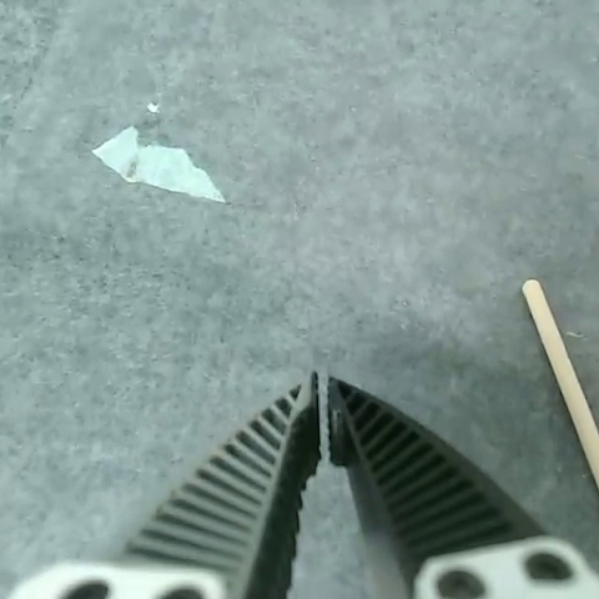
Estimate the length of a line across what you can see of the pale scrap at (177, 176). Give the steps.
Actual size ≈ 3.8 cm
Edges: (104, 142), (223, 197)
Size in the image = √((223 − 104)² + (197 − 142)²) = 131 px
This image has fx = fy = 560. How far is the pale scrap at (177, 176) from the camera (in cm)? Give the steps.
Depth = focal length × actual size ÷ size in the image = 560 × 3.8 ÷ 131 = 16.2 cm
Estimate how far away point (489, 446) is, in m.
0.15
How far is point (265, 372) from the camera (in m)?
0.15
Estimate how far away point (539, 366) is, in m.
0.16
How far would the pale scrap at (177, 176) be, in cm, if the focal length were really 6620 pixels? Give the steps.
Depth = focal length × actual size ÷ size in the image = 6620 × 3.8 ÷ 131 = 192.0 cm
